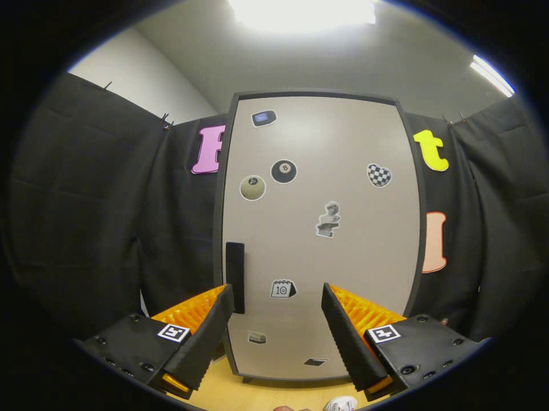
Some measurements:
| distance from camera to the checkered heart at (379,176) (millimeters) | 279 |
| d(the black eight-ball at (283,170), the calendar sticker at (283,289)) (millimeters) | 224 |
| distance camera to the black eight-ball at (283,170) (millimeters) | 303 |
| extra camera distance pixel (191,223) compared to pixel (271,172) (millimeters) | 509 |
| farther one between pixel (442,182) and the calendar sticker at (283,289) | pixel (442,182) |
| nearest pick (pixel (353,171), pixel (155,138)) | pixel (353,171) |
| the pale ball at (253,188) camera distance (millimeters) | 306 |
